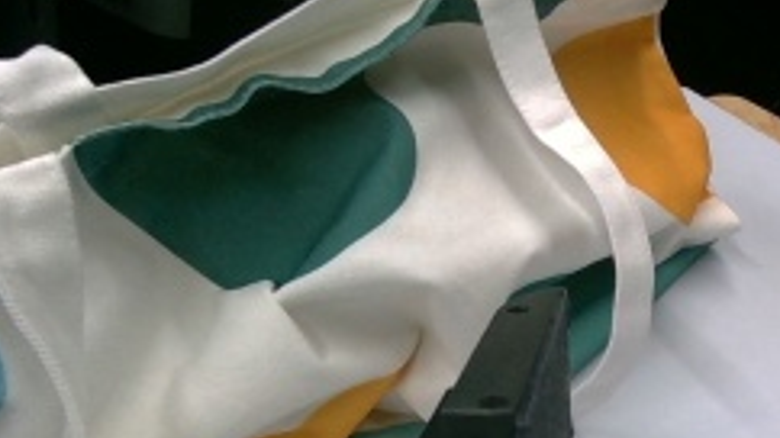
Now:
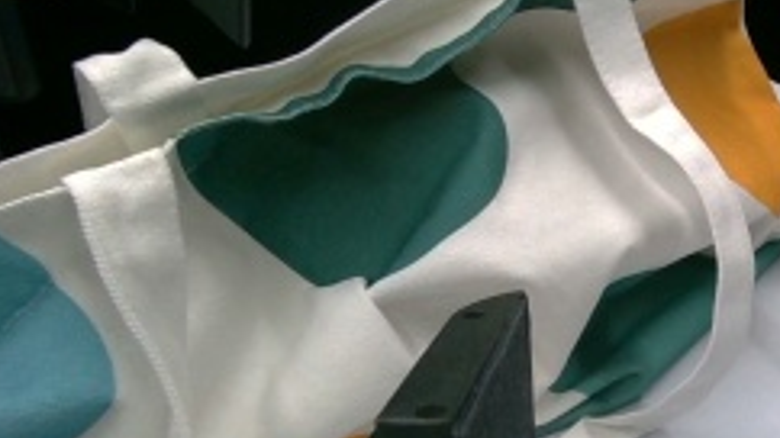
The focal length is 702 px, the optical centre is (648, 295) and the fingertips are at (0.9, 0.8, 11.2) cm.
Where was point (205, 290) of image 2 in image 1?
[106, 293]
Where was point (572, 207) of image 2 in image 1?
[479, 214]
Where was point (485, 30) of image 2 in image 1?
[394, 44]
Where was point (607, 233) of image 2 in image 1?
[513, 240]
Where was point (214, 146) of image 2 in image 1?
[114, 152]
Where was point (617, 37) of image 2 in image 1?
[524, 52]
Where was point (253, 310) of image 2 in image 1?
[157, 312]
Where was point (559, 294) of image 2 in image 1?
[465, 298]
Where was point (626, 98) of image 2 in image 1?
[533, 111]
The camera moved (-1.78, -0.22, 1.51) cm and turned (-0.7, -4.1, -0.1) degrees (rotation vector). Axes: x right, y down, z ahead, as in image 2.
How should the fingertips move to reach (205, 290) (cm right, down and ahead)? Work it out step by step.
In image 1: (106, 293)
Lens distortion: small, but the point shifts too little to triangulate reliably
Estimated depth ≈ 21.5 cm
Right of the camera = (x - centre x) * depth / focal length = (205 - 648) * 21.5 / 702 = -13.6 cm
Down from the camera = (y - centre y) * depth / focal length = (290 - 295) * 21.5 / 702 = -0.2 cm
From the fingertips = (right, down, depth) - fingertips = (-13.6, -0.2, 21.5) - (0.9, 0.8, 11.2) = (-14.5, -1.0, 10.3) cm
Would closing now pinch that exact spot? no
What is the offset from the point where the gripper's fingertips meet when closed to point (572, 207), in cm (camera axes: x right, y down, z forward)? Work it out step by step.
In image 1: (479, 214)
Lens distortion: small
Corrected for the turn = (479, 214) rotated by (0.7, 4.1, 0.1) degrees = (531, 206)
Parallax in x = 531 - 572 = -41 px
Pixels from centre = 531 - 648 = -117 px
Depth = (focal length * move right - pixels from centre * move ahead) / parallax = (702 * (-1.78) - (-117) * 1.51) / (-41) = (-1249.56 - (-176.67)) / (-41) = -1072.89 / (-41) = 26.2 cm
Right of the camera = (x - centre x) * depth / focal length = (572 - 648) * 26.2 / 702 = -2.8 cm
Down from the camera = (y - centre y) * depth / focal length = (207 - 295) * 26.2 / 702 = -3.3 cm
From the fingertips = (right, down, depth) - fingertips = (-2.8, -3.3, 26.2) - (0.9, 0.8, 11.2) = (-3.7, -4.1, 15.0) cm
Would closing now pinch that exact spot? no
